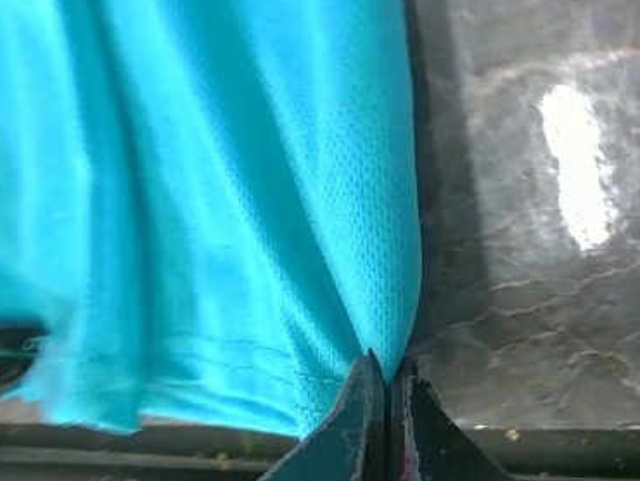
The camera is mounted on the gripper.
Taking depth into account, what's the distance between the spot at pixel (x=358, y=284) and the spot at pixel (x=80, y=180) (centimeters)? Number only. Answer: 10.4
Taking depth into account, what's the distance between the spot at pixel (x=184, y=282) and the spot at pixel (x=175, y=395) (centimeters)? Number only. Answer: 3.4
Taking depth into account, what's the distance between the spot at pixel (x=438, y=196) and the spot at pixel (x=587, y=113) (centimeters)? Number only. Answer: 3.6
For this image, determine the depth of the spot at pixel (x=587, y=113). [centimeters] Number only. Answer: 12.0
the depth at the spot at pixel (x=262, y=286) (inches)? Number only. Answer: 7.0
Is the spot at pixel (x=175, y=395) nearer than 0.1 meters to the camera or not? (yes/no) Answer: No.
